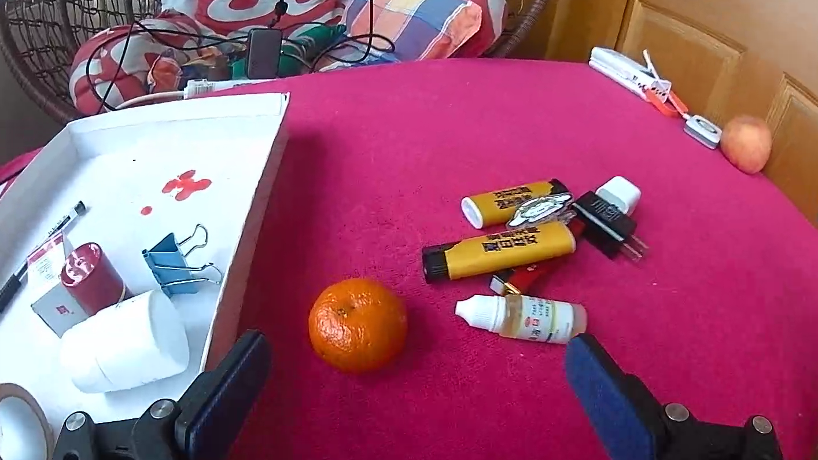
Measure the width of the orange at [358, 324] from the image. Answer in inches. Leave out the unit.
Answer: 1.5
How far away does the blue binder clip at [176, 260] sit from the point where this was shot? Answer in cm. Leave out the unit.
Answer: 14.0
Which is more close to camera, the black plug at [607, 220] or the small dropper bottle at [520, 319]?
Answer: small dropper bottle
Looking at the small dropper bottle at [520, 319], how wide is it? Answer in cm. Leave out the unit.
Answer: 2.0
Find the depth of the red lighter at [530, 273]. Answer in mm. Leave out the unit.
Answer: 176
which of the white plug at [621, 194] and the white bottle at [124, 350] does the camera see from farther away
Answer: white plug
